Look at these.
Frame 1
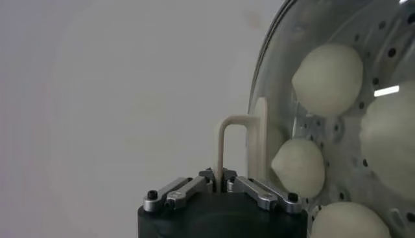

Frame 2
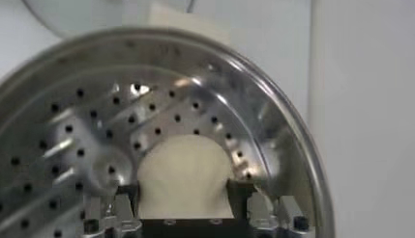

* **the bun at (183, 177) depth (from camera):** 221 mm
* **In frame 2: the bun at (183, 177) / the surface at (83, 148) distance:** 102 mm
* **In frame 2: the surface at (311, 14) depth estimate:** 633 mm
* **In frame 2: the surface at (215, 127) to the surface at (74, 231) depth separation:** 79 mm
